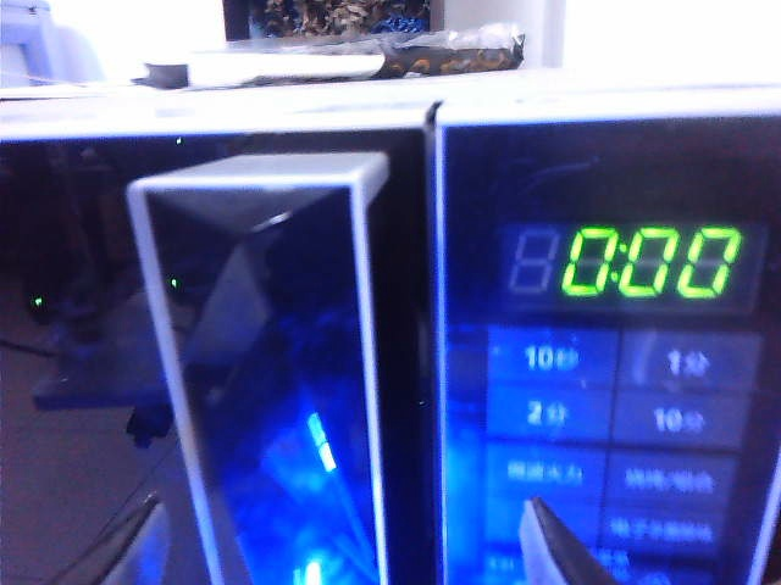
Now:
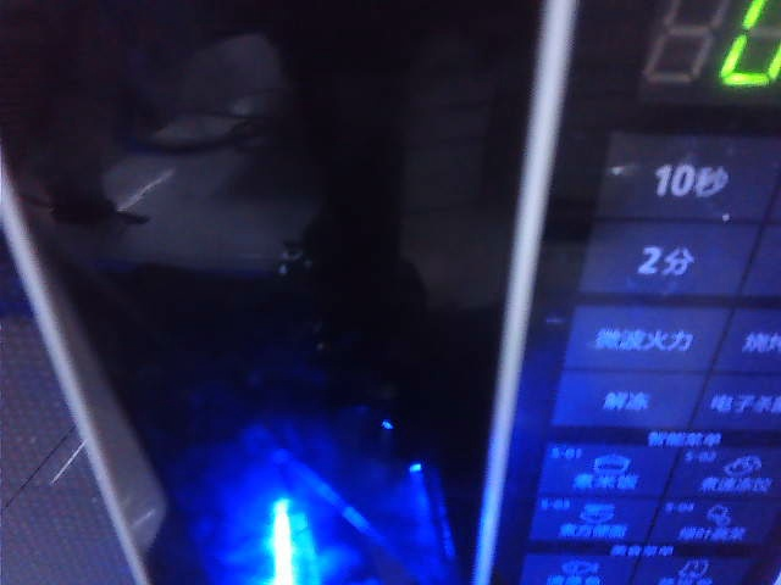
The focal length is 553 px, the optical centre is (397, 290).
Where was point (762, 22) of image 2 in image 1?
[583, 255]
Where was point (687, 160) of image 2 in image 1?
[546, 343]
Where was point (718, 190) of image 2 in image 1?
[573, 364]
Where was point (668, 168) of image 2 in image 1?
[533, 349]
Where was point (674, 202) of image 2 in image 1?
[542, 372]
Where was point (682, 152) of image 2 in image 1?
[541, 339]
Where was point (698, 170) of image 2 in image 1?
[555, 350]
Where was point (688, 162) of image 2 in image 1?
[547, 345]
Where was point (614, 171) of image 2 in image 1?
[495, 350]
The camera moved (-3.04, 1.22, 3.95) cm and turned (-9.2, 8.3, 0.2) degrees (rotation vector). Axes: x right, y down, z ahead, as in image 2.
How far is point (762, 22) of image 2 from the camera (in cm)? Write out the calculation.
In image 1: (583, 255)
Lens distortion: small
Without the rotation = (583, 255) rotated by (9.2, -8.3, -0.2) degrees = (500, 167)
Disparity in x = 500 - 762 = -262 px
Pixels from centre = 500 - 397 = 103 px
Depth = (focal length · move right - pixels from centre · move ahead) / disparity = (553 · (-3.04) - 103 · 3.95) / (-262) = (-1681.12 - 406.85) / (-262) = -2087.97 / (-262) = 8.0 cm
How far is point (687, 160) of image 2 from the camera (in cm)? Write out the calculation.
In image 1: (546, 343)
Lens distortion: small
Without the rotation = (546, 343) rotated by (9.2, -8.3, -0.2) degrees = (462, 253)
Disparity in x = 462 - 687 = -225 px
Pixels from centre = 462 - 397 = 65 px
Depth = (focal length · move right - pixels from centre · move ahead) / disparity = (553 · (-3.04) - 65 · 3.95) / (-225) = (-1681.12 - 256.75) / (-225) = -1937.87 / (-225) = 8.6 cm
